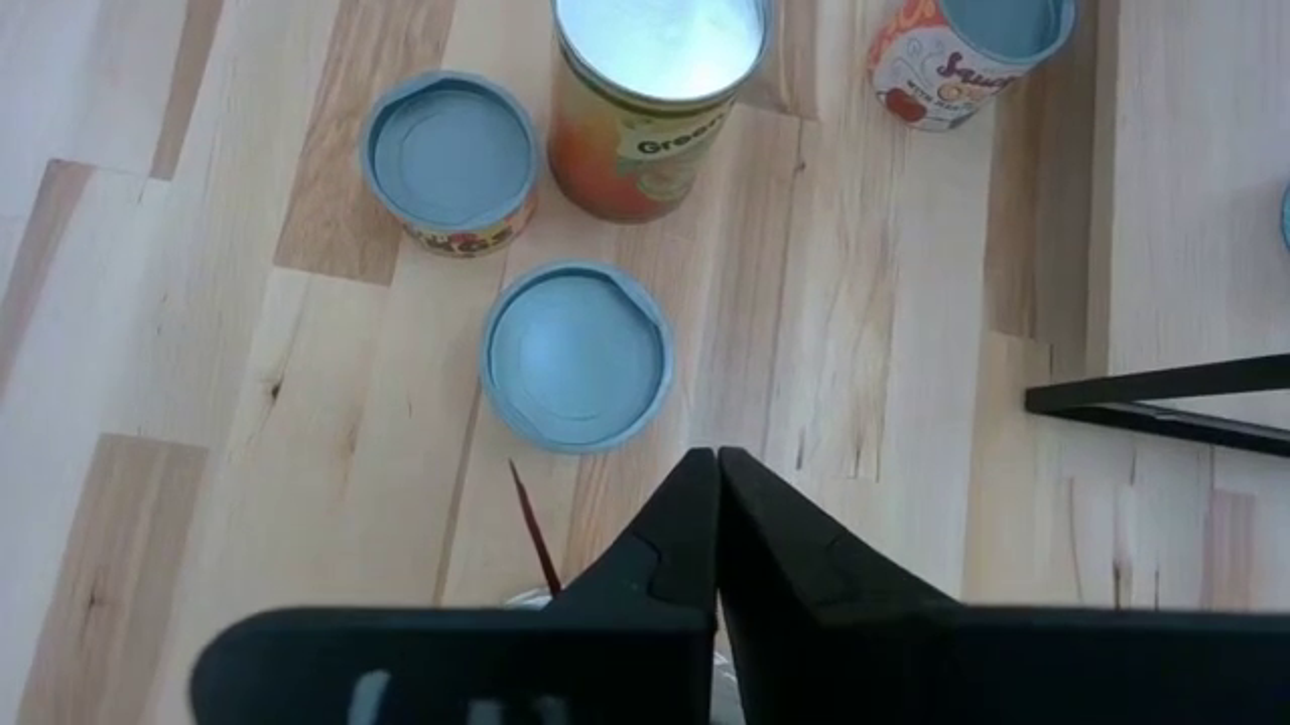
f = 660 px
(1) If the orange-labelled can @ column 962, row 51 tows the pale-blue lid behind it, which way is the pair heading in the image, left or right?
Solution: right
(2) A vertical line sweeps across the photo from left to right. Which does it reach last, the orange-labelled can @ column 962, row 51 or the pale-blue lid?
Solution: the orange-labelled can
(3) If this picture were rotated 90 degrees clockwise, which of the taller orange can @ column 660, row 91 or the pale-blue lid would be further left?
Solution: the pale-blue lid
